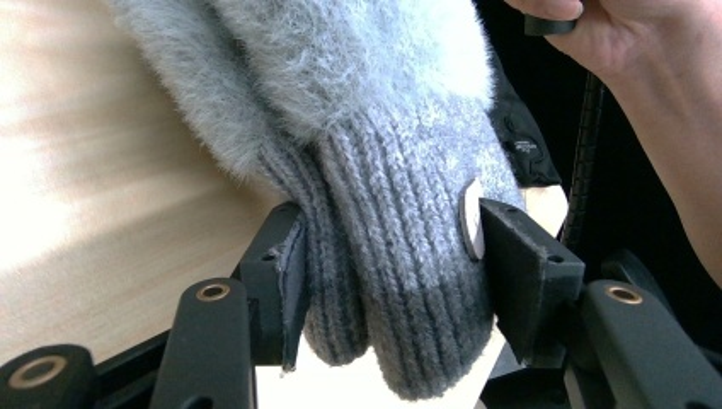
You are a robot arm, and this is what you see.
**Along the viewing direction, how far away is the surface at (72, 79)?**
139mm.

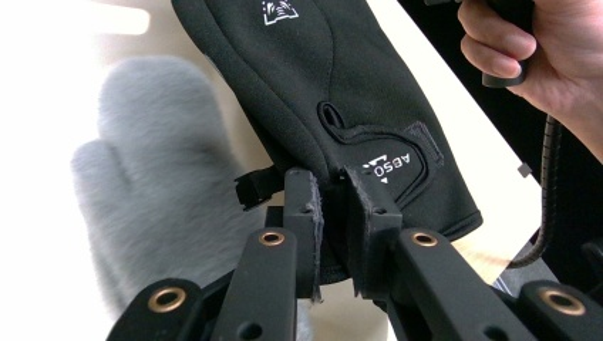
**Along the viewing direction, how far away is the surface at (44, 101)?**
225mm.

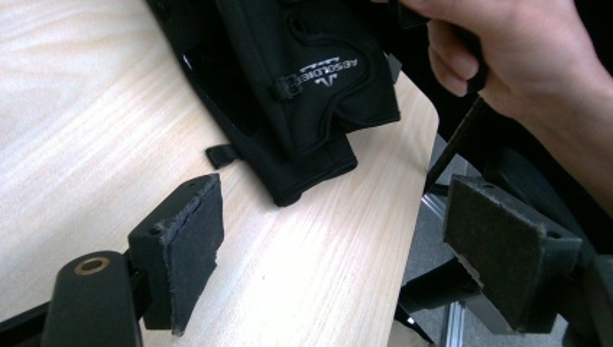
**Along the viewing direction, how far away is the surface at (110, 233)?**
139mm.

